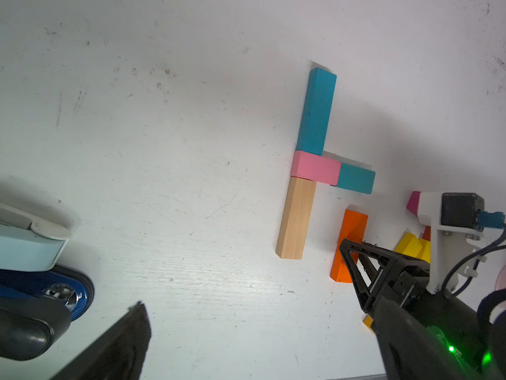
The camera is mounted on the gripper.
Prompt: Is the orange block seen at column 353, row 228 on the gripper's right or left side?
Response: right

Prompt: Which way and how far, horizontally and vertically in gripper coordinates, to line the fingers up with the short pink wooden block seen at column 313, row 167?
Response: right by 5.4 cm, then down by 2.3 cm

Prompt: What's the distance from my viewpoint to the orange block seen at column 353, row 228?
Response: around 32.2 cm

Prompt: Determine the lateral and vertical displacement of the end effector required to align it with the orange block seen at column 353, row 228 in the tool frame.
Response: right by 11.8 cm, then down by 11.1 cm

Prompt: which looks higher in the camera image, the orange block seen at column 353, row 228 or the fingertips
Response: the orange block seen at column 353, row 228

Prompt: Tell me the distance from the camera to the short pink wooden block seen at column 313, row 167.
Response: around 27.5 cm

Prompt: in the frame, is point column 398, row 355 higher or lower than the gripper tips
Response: lower

